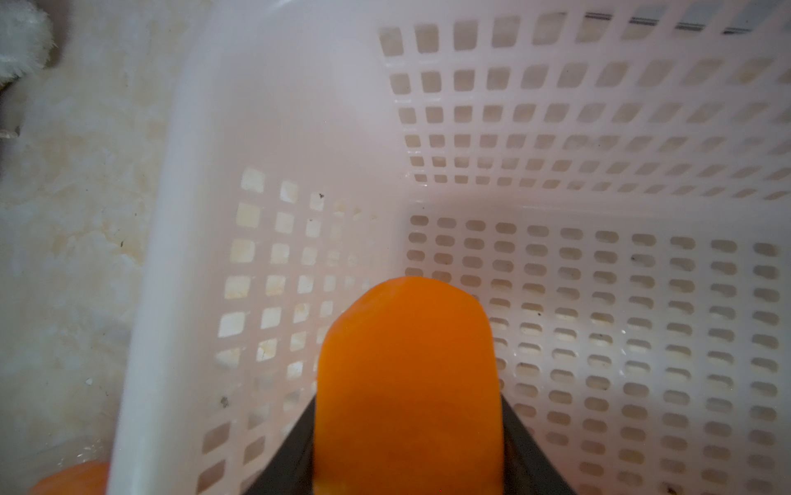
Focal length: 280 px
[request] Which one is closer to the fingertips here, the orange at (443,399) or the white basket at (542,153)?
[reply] orange
